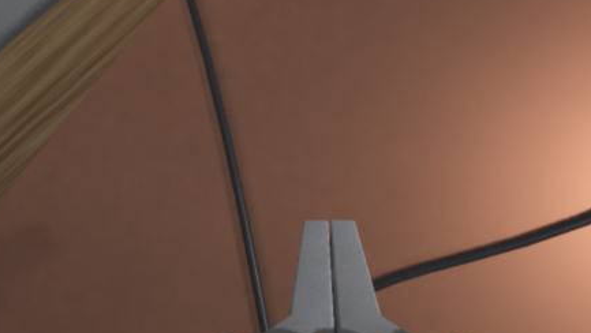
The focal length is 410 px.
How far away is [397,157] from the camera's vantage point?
254 mm

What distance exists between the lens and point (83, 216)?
28.2 centimetres

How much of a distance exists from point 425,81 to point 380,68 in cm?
3.0

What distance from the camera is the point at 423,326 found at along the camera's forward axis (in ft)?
0.792

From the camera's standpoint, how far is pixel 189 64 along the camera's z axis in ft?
0.928

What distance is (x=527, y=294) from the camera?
23.5 centimetres

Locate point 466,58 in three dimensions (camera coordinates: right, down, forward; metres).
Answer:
(0.110, -0.070, 0.254)

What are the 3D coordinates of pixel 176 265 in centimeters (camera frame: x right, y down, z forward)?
(-7.5, 6.2, 26.8)

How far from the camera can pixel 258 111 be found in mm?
271

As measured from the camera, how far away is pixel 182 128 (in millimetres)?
278

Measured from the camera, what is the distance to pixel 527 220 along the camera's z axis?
239 mm

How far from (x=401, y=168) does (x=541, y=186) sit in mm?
82

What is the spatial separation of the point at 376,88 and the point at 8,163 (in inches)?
10.27

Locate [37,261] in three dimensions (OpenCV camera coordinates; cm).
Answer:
(-17.1, 6.2, 28.3)

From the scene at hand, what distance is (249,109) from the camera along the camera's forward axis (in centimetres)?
27.2
